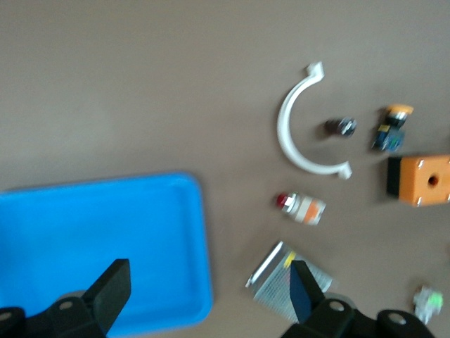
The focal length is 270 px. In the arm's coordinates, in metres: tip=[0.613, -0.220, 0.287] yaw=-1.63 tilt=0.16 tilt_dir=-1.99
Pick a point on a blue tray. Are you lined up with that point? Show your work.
Blue tray: at (63, 234)
Going straight down, the gripper lands at: (194, 188)
Offset right in the image ≈ -0.210 m
Offset up in the image ≈ -0.070 m
Image right, in the arm's axes = (cos(yaw), sin(yaw)) = (cos(-1.63), sin(-1.63)) = (-0.059, -0.998)
Image up, in the arm's axes = (-sin(yaw), cos(yaw)) = (0.998, -0.059)
Move = offset right × image right + offset up × image up = -0.210 × (-0.059, -0.998) + (-0.070) × (0.998, -0.059) = (-0.057, 0.214) m
Target = tip + move = (0.613, -0.220) + (-0.057, 0.214) = (0.556, -0.006) m
Distance to move = √((-0.057)² + 0.214²) = 0.221 m
Lined up (within 0.02 m)? 0.221 ≥ 0.02, so no
